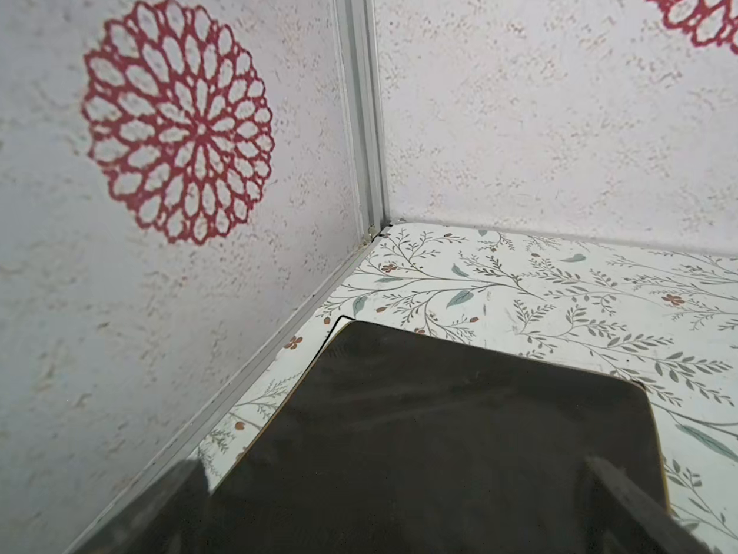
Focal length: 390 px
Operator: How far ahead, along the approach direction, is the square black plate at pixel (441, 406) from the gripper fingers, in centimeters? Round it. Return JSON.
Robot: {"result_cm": 11}
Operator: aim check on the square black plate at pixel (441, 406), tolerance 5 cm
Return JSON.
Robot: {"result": false}
